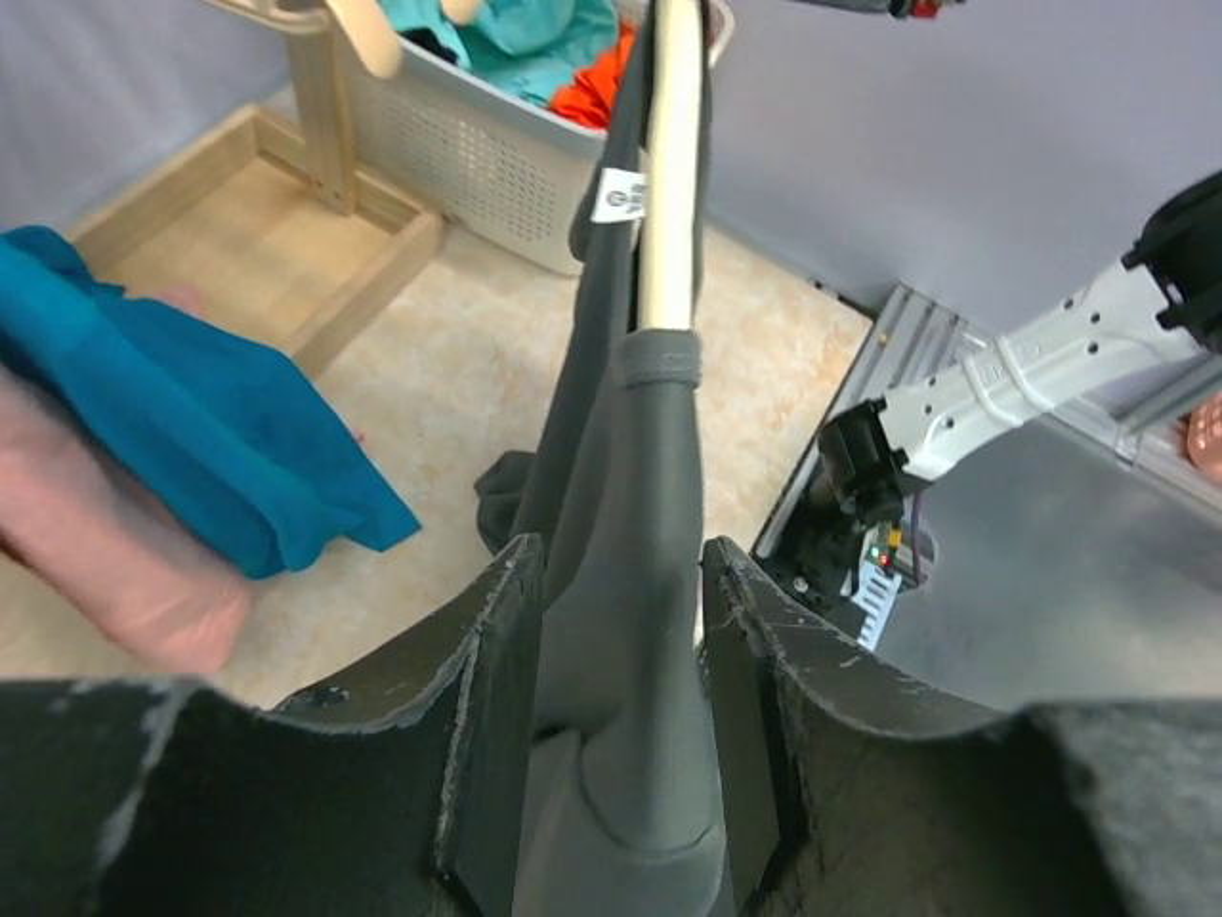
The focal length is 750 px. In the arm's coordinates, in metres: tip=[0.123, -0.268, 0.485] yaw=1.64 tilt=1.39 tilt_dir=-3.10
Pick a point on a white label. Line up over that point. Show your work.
White label: pixel (621, 190)
Spot straight below the gripper: (612, 589)
Offset right in the picture ≈ 0.003 m
Offset up in the picture ≈ 0.143 m
Picture right, in the arm's axes = (cos(yaw), sin(yaw)) = (cos(1.64), sin(1.64)) = (-0.069, 0.998)
Picture up, in the arm's axes = (-sin(yaw), cos(yaw)) = (-0.998, -0.069)
Move = offset right · picture right + offset up · picture up = 0.003 · (-0.069, 0.998) + 0.143 · (-0.998, -0.069) = (-0.143, -0.007) m
Goal = tip + move = (0.123, -0.268) + (-0.143, -0.007) = (-0.020, -0.275) m
Length of the move = √((-0.143)² + (-0.007)²) = 0.143 m
Lined up already (within 0.02 m)? 0.143 ≥ 0.02, so no
